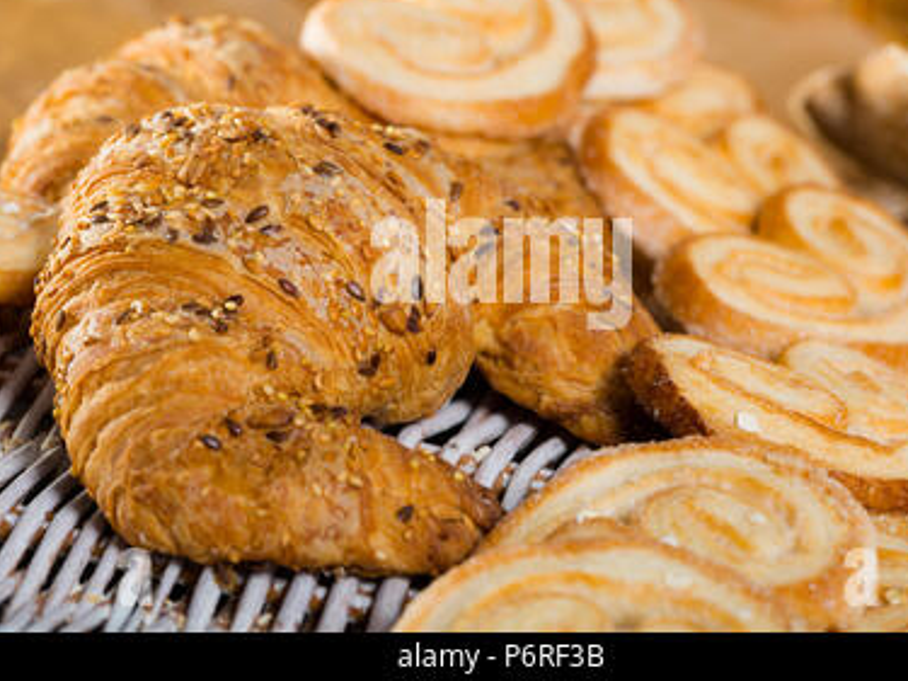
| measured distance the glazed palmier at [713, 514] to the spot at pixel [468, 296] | 10 centimetres |
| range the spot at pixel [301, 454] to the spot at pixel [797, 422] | 13 centimetres |
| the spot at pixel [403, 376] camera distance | 43 centimetres |
